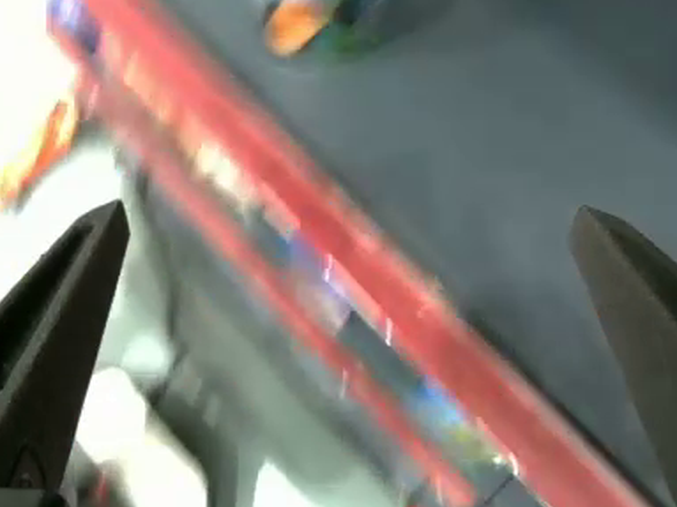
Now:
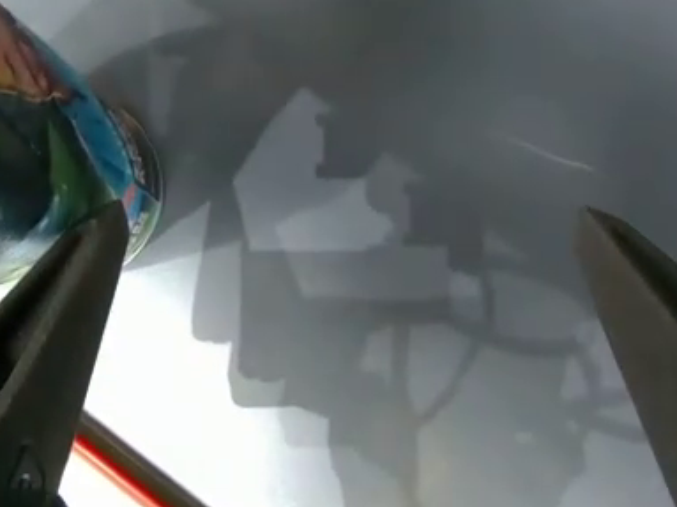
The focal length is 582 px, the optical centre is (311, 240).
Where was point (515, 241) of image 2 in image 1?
[608, 69]
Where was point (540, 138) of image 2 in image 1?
[635, 6]
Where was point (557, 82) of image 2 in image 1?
out of view
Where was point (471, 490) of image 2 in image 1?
[554, 232]
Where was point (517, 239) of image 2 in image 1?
[610, 68]
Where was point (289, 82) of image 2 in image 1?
out of view
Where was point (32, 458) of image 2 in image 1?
on the gripper
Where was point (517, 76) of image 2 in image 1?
out of view
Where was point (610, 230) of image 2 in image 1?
on the gripper
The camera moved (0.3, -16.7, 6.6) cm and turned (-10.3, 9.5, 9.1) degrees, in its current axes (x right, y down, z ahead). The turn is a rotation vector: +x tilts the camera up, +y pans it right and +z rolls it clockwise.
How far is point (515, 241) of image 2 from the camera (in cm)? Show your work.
Same point in image 1: (608, 69)
Lens distortion: small
With the camera's turn undone = (608, 69) rotated by (10.3, -9.5, -9.1) degrees = (474, -76)
Parallax in y = -76 - 241 = -317 px
Pixels from centre = -76 - 240 = -316 px
Depth = (focal length × move down - pixels from centre × move ahead) / parallax = (582 × (-16.7) - (-316) × 6.6) / (-317) = (-9719.4 - (-2085.6)) / (-317) = -7633.8 / (-317) = 24.1 cm
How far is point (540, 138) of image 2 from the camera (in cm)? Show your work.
Same point in image 1: (635, 6)
Lens distortion: small
With the camera's turn undone = (635, 6) rotated by (10.3, -9.5, -9.1) degrees = (494, -147)
Parallax in y = -147 - 138 = -285 px
Pixels from centre = -147 - 240 = -387 px
Depth = (focal length × move down - pixels from centre × move ahead) / parallax = (582 × (-16.7) - (-387) × 6.6) / (-285) = (-9719.4 - (-2554.2)) / (-285) = -7165.2 / (-285) = 25.1 cm
